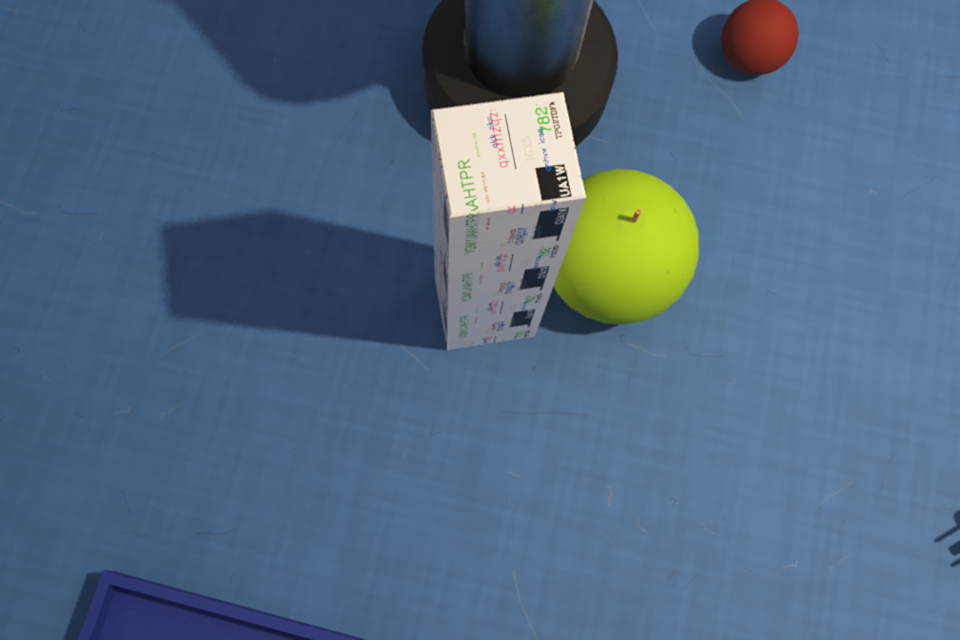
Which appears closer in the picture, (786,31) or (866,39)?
(786,31)

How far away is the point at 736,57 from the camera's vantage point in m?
0.494

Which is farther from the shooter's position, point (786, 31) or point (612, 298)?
point (786, 31)

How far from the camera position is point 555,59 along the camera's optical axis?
0.438 metres

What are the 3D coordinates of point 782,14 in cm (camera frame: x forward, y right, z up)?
(48.3, 15.6, 15.7)

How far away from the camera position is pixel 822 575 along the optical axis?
1.458 ft

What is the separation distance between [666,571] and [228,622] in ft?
0.669

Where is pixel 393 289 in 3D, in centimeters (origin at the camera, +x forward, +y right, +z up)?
(47.5, -4.4, 1.5)

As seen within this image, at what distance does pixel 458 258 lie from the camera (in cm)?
33.8

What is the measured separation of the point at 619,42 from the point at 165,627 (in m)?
0.378

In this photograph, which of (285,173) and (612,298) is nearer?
(612,298)

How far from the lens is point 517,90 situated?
1.512ft

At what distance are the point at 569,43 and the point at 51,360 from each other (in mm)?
292

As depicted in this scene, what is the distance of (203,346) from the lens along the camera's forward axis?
46.3 cm

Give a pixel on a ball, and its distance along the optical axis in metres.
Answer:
(759,36), 0.482 metres

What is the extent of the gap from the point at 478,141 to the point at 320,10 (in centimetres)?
25.5

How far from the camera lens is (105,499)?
1.448 feet

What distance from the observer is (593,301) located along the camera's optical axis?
16.86 inches
